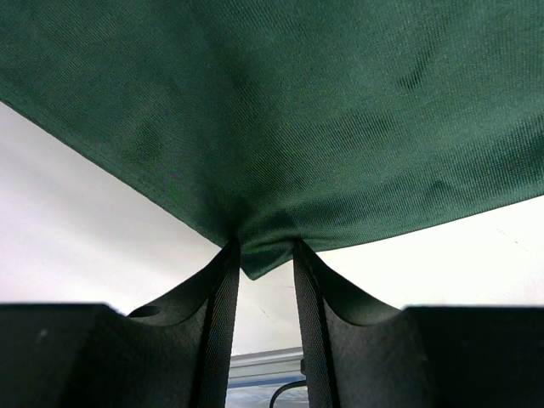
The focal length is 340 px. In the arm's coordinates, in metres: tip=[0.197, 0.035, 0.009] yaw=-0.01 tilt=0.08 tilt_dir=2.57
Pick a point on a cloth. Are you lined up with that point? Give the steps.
Cloth: at (327, 123)
Going straight down, the gripper lands at: (265, 246)
Offset right in the picture ≈ 0.019 m
Offset up in the picture ≈ 0.064 m
Picture right, in the arm's axes = (cos(yaw), sin(yaw)) = (cos(-0.01), sin(-0.01)) = (1.000, -0.010)
Picture up, in the arm's axes = (-sin(yaw), cos(yaw)) = (0.010, 1.000)
Move = offset right × picture right + offset up × picture up = 0.019 × (1.000, -0.010) + 0.064 × (0.010, 1.000) = (0.020, 0.064) m
Goal = tip + move = (0.197, 0.035) + (0.020, 0.064) = (0.217, 0.099) m
Length of the move = √(0.020² + 0.064²) = 0.067 m
Lined up (within 0.02 m)? 0.067 ≥ 0.02, so no
